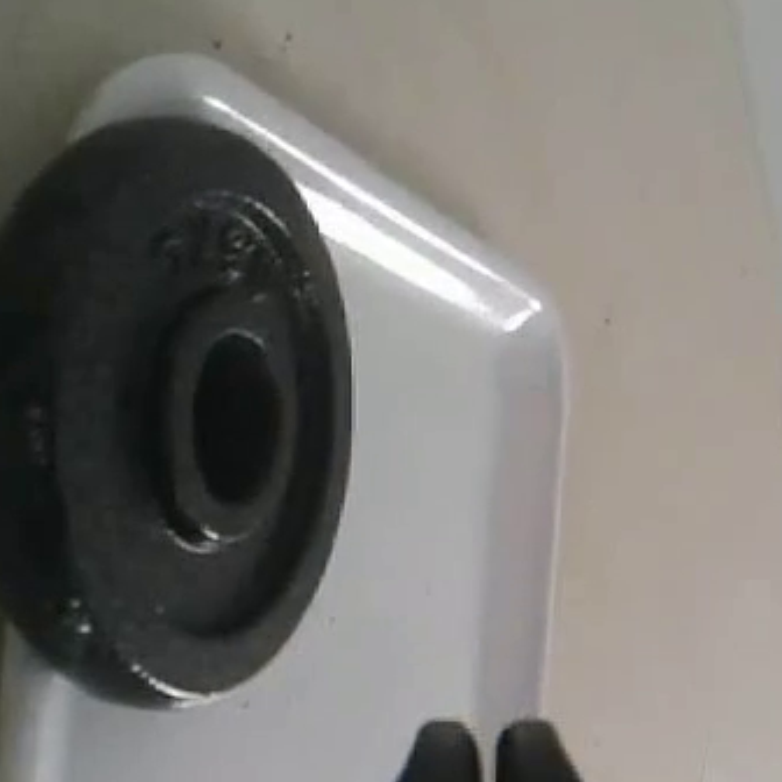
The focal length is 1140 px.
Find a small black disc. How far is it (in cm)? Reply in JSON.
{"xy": [154, 392], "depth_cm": 16.1}
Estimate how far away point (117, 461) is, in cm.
15.4
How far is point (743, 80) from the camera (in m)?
0.575
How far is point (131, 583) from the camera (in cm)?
15.7
